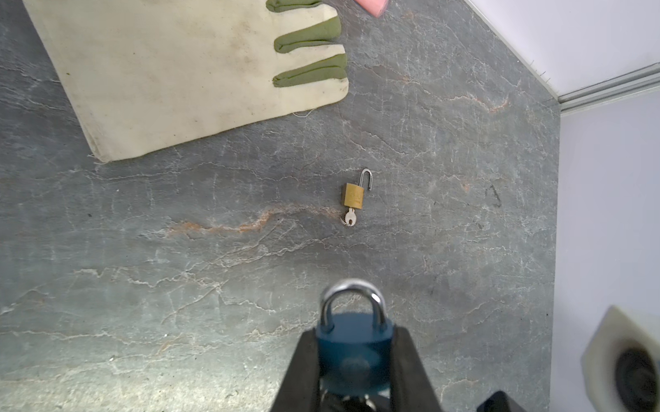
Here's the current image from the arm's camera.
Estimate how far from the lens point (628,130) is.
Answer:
52.0 centimeters from the camera.
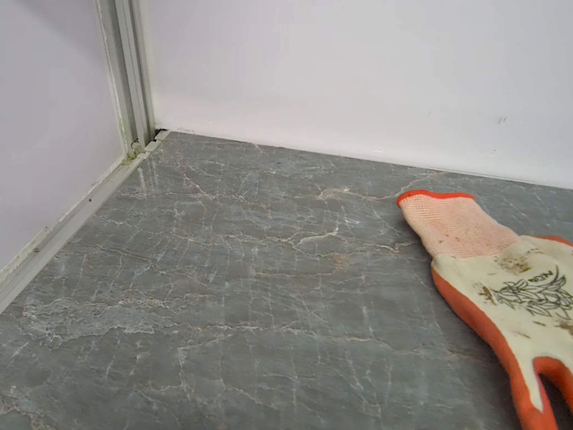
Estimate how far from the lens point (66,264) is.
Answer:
26.7 centimeters from the camera.
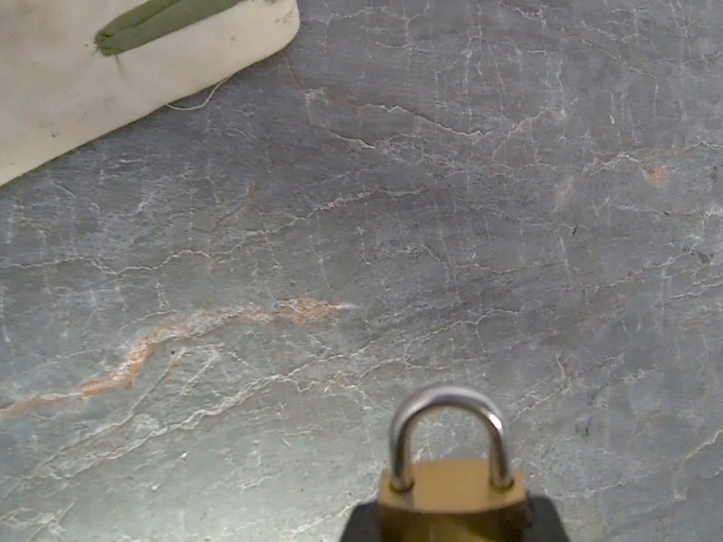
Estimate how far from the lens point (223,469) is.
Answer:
25.6 centimeters from the camera.
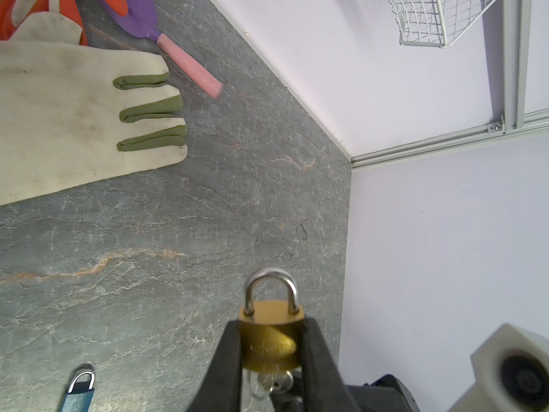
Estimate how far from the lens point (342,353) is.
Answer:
64.2 centimeters from the camera.
